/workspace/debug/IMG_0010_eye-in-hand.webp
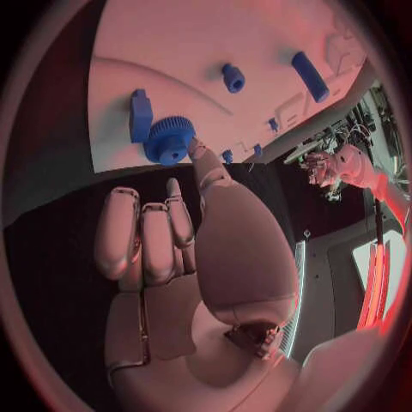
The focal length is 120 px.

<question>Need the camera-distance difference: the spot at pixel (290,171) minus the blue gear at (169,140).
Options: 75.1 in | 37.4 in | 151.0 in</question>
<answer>75.1 in</answer>
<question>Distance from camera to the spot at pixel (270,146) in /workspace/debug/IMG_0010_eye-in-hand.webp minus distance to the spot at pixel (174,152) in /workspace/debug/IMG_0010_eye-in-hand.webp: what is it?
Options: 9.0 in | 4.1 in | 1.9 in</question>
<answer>9.0 in</answer>
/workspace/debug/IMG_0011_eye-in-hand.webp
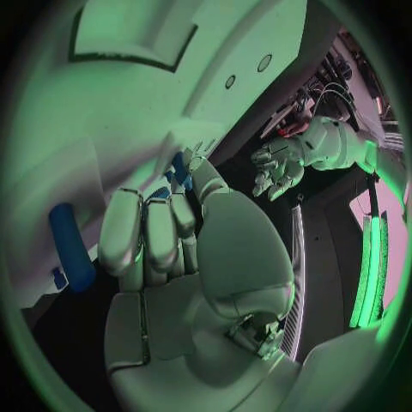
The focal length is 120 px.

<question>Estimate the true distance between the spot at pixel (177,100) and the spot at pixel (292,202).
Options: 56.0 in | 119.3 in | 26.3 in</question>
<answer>119.3 in</answer>
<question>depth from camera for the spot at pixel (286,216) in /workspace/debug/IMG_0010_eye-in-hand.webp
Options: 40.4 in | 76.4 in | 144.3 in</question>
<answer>76.4 in</answer>
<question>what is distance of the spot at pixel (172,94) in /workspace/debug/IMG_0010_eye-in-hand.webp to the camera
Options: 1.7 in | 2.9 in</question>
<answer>2.9 in</answer>
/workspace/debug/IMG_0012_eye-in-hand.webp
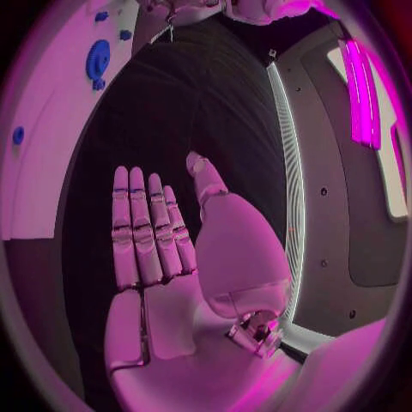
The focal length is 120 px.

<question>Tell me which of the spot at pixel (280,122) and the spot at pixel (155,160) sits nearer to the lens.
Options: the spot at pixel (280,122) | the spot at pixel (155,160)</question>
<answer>the spot at pixel (155,160)</answer>
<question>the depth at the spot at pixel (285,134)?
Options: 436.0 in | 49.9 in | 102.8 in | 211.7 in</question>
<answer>49.9 in</answer>
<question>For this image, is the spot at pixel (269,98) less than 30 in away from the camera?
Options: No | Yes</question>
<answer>No</answer>
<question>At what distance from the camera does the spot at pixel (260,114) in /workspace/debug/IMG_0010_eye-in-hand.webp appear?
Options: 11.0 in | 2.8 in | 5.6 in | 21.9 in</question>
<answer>5.6 in</answer>
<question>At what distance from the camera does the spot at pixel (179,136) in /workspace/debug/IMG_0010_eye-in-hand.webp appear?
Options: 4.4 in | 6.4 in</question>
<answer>4.4 in</answer>
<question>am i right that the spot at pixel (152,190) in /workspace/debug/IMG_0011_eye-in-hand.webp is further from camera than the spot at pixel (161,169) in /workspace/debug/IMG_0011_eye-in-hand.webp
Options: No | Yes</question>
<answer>Yes</answer>
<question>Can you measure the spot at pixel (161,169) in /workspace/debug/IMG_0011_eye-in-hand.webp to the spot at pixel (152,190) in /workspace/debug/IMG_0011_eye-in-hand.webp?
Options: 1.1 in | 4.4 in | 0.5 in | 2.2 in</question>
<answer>2.2 in</answer>
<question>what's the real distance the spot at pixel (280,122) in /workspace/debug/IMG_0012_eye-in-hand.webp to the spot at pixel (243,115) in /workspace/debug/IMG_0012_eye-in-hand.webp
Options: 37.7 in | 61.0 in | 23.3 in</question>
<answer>37.7 in</answer>
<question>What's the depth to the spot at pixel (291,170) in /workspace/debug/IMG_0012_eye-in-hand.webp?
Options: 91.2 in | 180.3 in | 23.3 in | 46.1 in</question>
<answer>46.1 in</answer>
